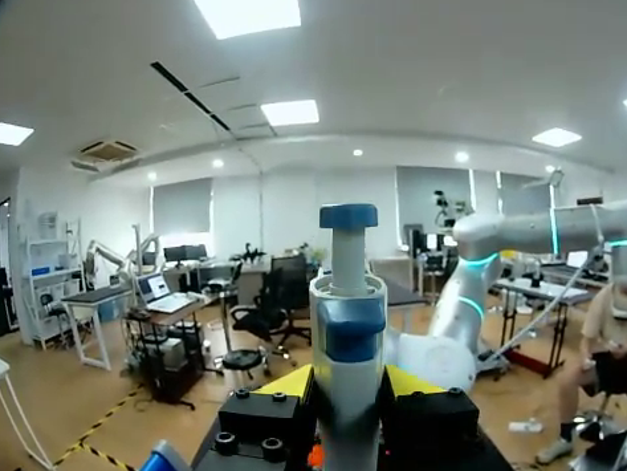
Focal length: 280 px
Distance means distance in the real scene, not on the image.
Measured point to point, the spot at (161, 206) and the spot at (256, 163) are 254 cm apart.
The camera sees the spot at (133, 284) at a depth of 232 cm.
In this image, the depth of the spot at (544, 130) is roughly 270 cm.
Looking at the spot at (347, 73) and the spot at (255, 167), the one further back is the spot at (255, 167).
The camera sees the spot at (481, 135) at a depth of 343 cm.
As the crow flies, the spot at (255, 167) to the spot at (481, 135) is 393 cm.
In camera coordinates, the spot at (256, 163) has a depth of 486 cm.
